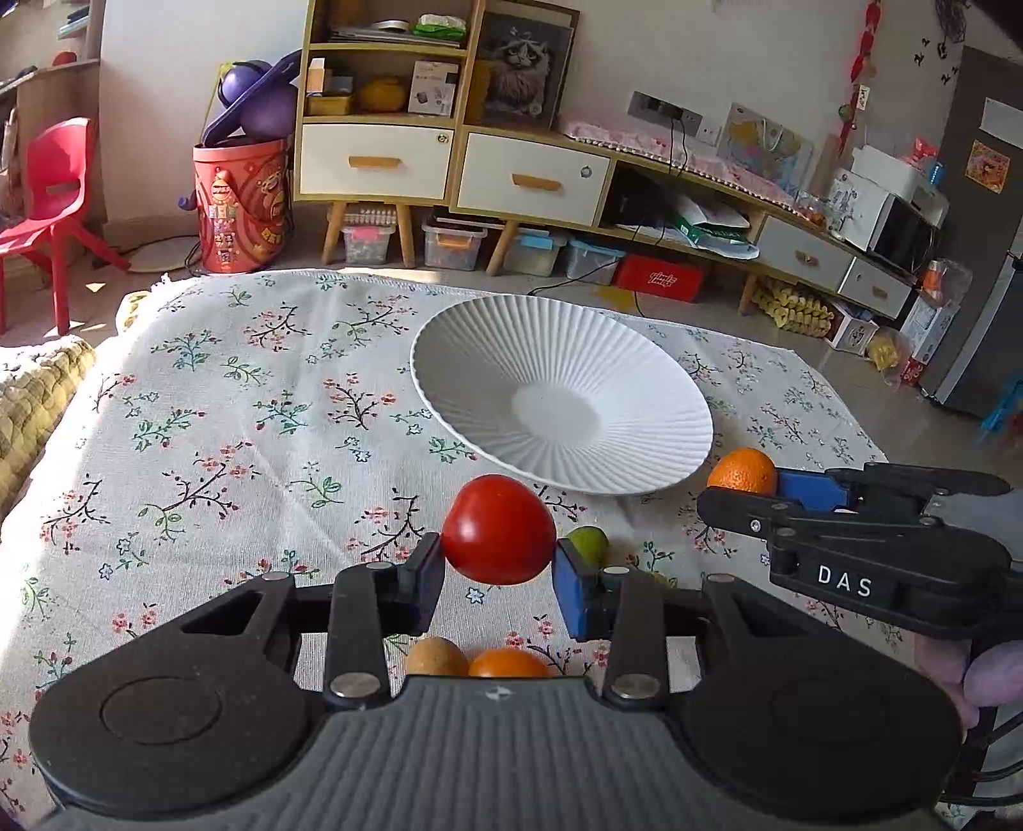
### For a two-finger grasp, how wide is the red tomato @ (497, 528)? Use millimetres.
It measures about 34 millimetres.

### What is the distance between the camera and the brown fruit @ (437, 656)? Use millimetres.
Close to 176 millimetres.

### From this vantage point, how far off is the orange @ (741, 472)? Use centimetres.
Looks like 18.7 centimetres.

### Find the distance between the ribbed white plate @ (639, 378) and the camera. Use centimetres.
Around 35.0 centimetres.

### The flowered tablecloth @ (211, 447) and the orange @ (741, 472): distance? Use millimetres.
Just about 283 millimetres.

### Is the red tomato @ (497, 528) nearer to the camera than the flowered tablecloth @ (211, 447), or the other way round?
The nearer one is the red tomato.

